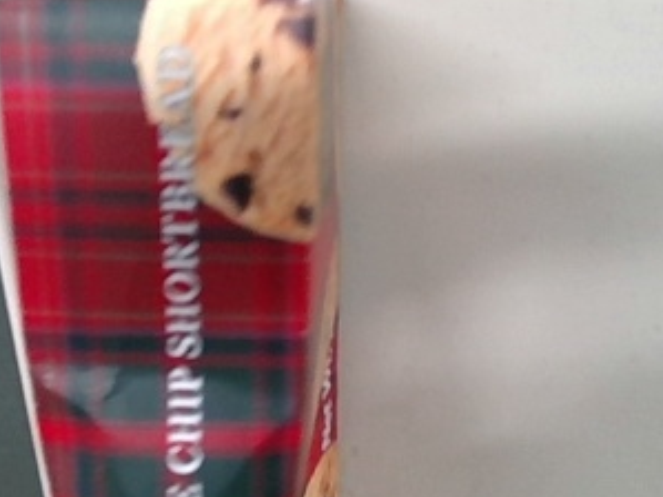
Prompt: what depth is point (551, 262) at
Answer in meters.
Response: 0.187

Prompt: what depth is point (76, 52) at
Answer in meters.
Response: 0.095

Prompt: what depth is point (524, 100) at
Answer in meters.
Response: 0.179

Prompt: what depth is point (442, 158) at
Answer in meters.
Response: 0.181

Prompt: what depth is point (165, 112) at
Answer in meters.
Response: 0.098

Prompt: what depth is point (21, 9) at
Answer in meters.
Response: 0.094

